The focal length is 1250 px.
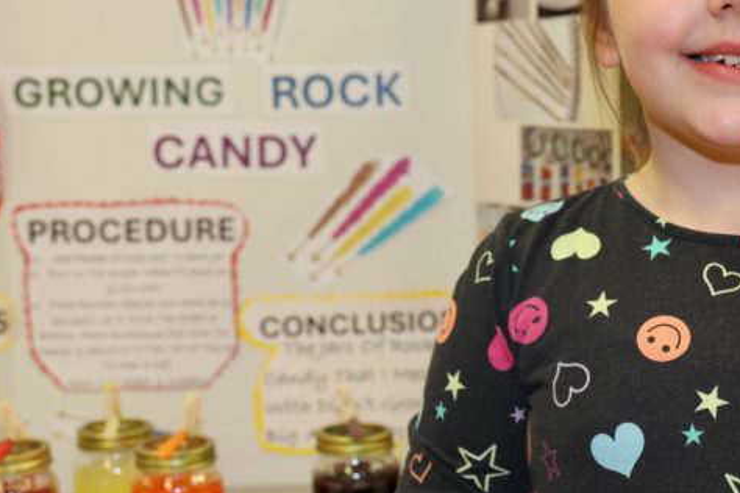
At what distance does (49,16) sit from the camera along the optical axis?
69.6 inches

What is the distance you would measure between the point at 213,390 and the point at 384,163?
0.41 m

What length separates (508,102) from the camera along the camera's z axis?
5.46ft

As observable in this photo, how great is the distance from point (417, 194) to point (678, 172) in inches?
34.3

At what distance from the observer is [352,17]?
5.77ft

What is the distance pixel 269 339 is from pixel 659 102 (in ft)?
3.41

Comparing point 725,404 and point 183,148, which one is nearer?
point 725,404

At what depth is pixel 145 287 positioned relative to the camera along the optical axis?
1.79 m

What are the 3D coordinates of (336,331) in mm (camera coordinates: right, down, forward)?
(-47, 122, 1799)

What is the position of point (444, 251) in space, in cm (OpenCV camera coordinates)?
(11, 1, 178)

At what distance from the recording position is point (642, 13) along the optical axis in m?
0.85

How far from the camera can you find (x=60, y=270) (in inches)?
70.6

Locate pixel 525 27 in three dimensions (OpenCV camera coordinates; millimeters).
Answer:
(201, -283, 1611)

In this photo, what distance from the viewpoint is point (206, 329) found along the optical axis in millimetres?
1803

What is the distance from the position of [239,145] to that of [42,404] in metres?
0.46

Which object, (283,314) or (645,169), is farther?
(283,314)

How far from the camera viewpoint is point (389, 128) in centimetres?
177

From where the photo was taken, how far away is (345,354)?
5.91 feet

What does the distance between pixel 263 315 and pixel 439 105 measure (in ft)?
1.29

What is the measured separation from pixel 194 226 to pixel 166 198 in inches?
2.2
